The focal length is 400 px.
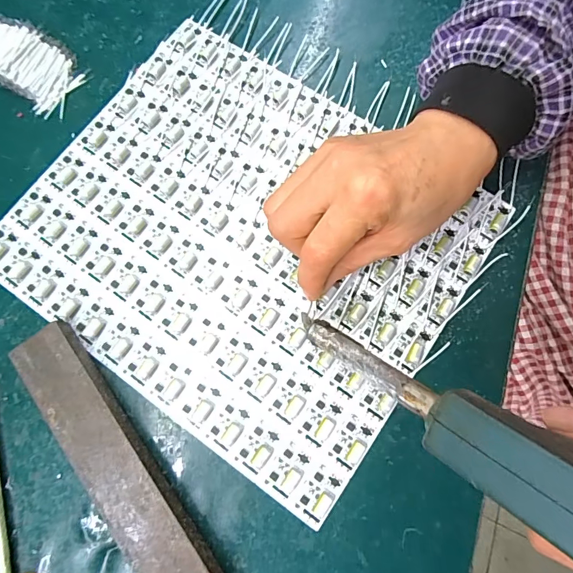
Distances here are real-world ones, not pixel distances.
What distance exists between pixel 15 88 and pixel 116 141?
0.090 metres

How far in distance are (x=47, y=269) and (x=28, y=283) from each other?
15 millimetres

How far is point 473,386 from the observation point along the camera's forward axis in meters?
0.250

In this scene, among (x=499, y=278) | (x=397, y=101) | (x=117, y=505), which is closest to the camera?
(x=117, y=505)

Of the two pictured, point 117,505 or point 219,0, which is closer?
point 117,505

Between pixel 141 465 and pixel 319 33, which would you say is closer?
pixel 141 465

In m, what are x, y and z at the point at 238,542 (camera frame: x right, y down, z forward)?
(-0.028, 0.149, 0.238)

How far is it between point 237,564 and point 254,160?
25.6 centimetres

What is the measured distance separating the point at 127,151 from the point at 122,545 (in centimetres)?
25.1

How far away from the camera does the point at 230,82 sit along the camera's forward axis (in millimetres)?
300

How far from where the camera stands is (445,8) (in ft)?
1.010

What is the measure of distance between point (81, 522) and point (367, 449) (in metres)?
0.175

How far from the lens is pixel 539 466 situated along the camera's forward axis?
13.5cm

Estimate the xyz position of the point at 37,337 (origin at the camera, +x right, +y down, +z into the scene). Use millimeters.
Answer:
(-153, 31, 251)

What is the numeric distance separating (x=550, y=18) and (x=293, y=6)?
0.188 meters

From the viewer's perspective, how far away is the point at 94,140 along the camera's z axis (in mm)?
294

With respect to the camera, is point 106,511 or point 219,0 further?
point 219,0

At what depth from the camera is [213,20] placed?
31.3cm

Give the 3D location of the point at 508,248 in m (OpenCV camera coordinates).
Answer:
(0.151, -0.026, 0.267)

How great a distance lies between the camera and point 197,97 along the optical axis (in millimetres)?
299

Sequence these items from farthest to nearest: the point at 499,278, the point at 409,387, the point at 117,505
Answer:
the point at 499,278 → the point at 117,505 → the point at 409,387

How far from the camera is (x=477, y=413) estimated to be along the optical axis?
15.2 centimetres

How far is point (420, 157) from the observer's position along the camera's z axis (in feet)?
0.656
